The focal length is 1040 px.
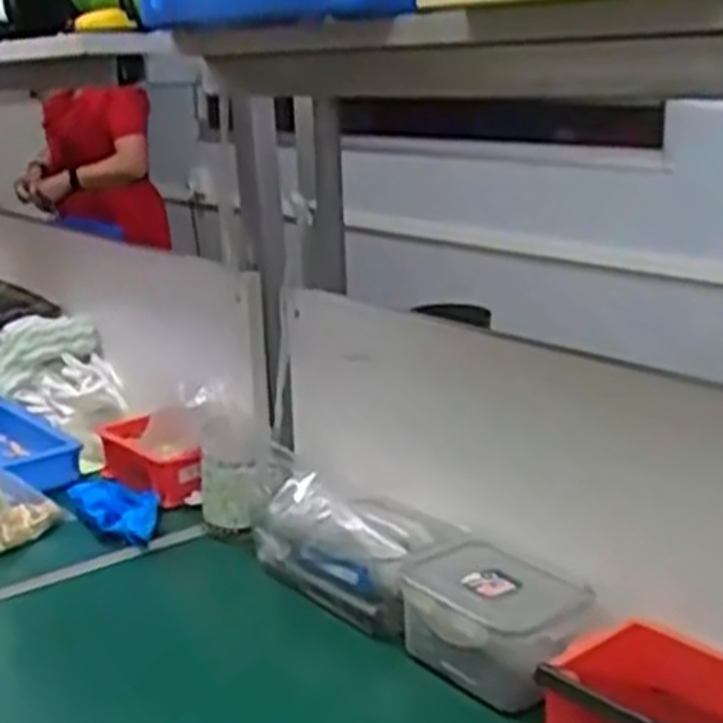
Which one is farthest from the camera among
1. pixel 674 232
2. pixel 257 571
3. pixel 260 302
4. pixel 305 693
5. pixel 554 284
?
pixel 674 232

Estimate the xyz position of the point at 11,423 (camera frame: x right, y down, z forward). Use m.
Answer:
(-0.399, 0.071, 1.177)

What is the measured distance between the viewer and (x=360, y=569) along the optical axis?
785 millimetres

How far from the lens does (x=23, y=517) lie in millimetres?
949

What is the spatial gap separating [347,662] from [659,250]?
1660 mm

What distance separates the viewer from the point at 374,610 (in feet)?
2.59

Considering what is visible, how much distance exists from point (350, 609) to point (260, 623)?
79mm

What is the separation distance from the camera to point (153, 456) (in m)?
1.04

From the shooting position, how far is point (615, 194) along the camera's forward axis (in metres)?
2.30

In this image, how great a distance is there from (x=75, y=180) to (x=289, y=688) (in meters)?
2.13

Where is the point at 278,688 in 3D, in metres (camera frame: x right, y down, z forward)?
(-0.062, 0.245, 0.778)

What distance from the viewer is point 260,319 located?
100.2cm

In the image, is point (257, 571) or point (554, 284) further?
point (554, 284)

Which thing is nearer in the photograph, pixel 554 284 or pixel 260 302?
pixel 260 302

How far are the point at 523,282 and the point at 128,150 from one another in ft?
4.35

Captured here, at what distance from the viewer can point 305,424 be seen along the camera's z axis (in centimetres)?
94.2

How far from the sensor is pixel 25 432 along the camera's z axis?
118.8cm

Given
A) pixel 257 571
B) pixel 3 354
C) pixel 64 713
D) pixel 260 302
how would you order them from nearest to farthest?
pixel 64 713 → pixel 257 571 → pixel 260 302 → pixel 3 354

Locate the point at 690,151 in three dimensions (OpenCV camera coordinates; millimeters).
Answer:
(684, -437, 2164)

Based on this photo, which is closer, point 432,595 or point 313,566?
point 432,595

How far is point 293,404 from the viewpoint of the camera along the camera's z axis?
940mm

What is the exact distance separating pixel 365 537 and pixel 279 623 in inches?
3.89

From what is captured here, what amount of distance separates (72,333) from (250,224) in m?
0.38
